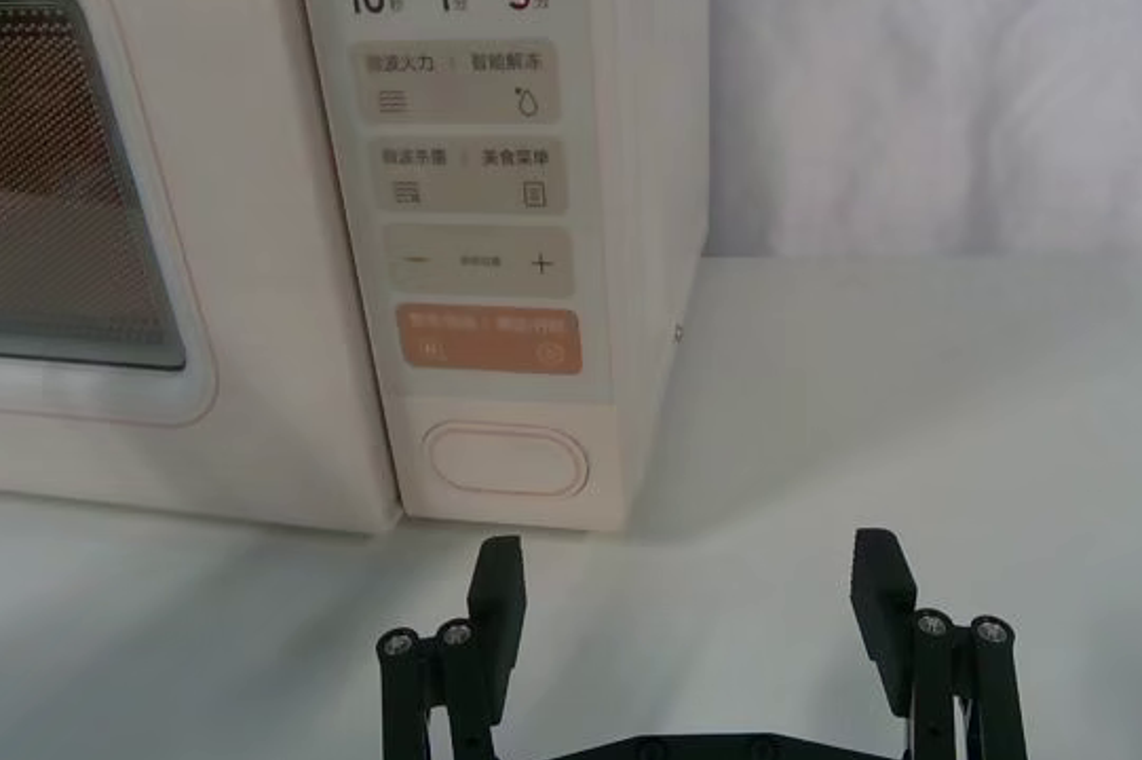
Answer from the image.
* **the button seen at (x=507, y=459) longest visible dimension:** 5.6 cm
